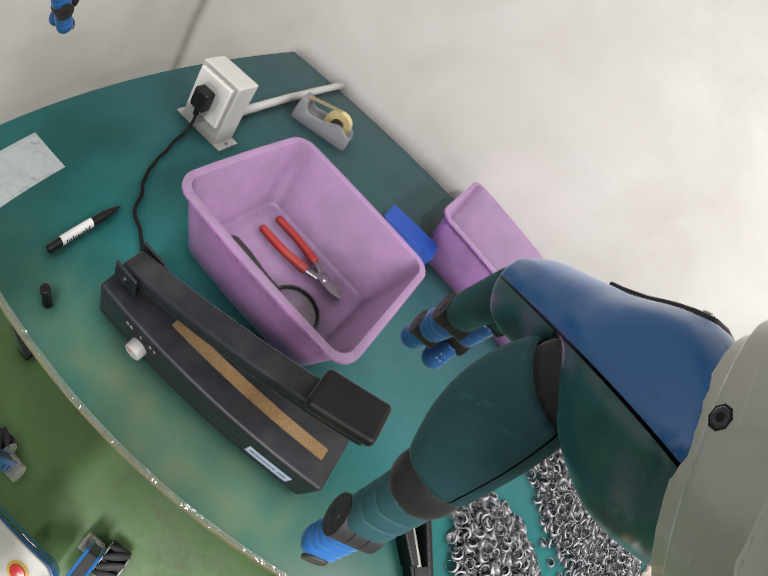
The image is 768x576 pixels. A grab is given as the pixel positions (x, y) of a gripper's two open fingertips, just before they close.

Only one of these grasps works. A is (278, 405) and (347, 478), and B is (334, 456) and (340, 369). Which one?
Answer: B

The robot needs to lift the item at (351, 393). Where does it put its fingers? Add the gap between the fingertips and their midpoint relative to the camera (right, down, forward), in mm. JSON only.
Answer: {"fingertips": [[317, 450], [356, 377]], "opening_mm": 89, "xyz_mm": [-42, 113, 348]}

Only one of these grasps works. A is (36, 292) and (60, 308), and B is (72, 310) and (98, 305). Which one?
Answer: A

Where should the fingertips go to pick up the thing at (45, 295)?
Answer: [[34, 304], [60, 298]]

